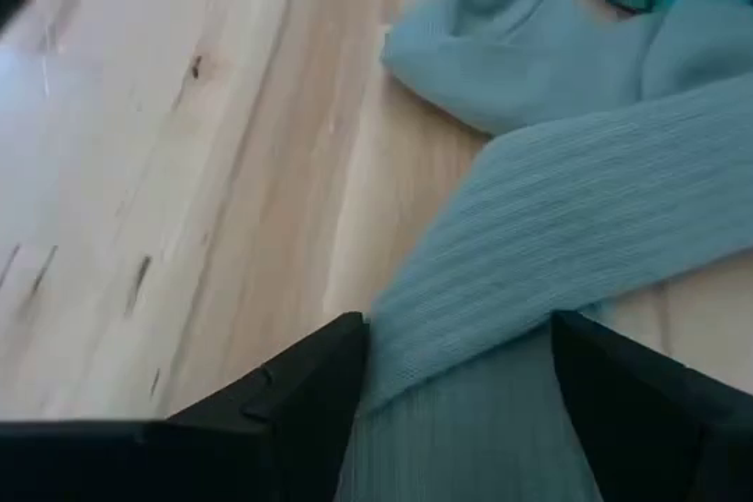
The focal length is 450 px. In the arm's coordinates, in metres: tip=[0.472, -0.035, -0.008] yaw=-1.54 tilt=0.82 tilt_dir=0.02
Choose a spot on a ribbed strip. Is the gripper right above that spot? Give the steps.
Ribbed strip: at (459, 347)
Spot straight below the gripper: (460, 334)
Error right in the image ~ -0.001 m
Error up in the image ~ -0.005 m
Image right, in the arm's axes = (cos(yaw), sin(yaw)) = (cos(-1.54), sin(-1.54)) = (0.031, -1.000)
Image up, in the arm's axes = (-sin(yaw), cos(yaw)) = (1.000, 0.031)
Move = error right * image right + error up * image up = -0.001 * (0.031, -1.000) + (-0.005) * (1.000, 0.031) = (-0.005, 0.001) m
New position = tip + move = (0.472, -0.035) + (-0.005, 0.001) = (0.467, -0.034) m
Distance to move = sqrt((-0.005)**2 + 0.001**2) = 0.005 m
Lined up (within 0.02 m)? 0.005 < 0.02, so yes
